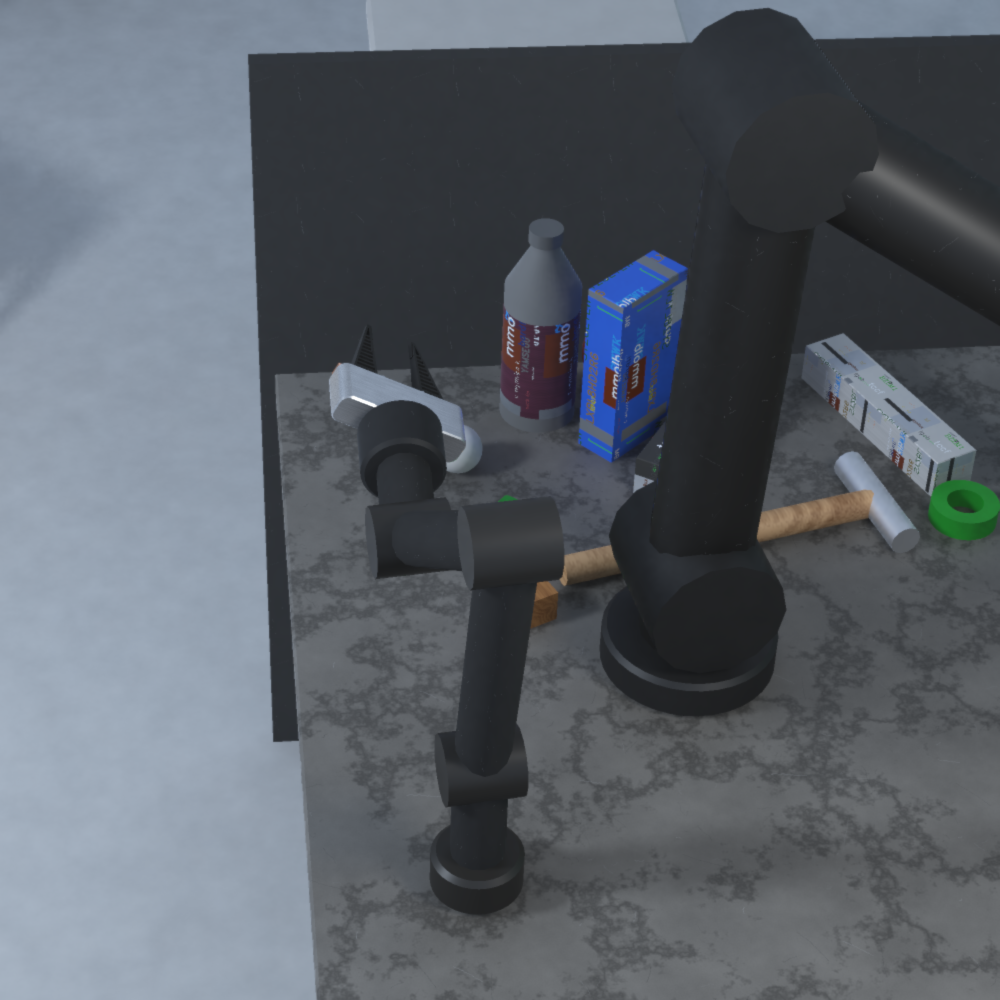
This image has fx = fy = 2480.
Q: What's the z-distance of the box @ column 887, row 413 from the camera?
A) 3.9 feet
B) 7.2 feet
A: B
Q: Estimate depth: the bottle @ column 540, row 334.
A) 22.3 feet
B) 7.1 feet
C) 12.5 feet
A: B
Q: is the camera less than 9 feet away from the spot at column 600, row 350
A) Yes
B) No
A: A
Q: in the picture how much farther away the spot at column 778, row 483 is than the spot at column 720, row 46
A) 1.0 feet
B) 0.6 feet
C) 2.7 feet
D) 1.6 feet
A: D
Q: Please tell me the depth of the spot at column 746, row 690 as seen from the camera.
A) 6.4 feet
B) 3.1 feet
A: A
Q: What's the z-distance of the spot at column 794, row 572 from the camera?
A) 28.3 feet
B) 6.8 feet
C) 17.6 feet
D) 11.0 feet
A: B
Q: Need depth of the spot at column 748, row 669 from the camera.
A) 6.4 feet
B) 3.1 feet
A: A
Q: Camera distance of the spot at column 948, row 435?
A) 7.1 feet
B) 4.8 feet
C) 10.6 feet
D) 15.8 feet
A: A
